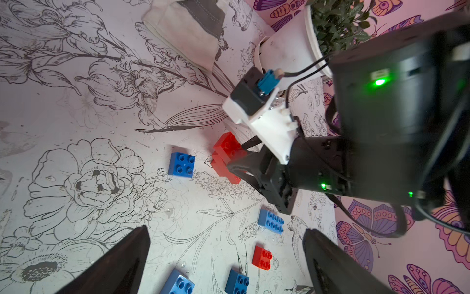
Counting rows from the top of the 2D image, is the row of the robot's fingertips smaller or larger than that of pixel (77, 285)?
Smaller.
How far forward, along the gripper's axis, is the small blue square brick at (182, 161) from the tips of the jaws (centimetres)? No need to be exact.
14 cm.
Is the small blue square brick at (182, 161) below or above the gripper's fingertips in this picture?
Above.
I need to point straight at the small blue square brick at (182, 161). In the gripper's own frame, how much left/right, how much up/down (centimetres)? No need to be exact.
7 cm left, then 4 cm down.
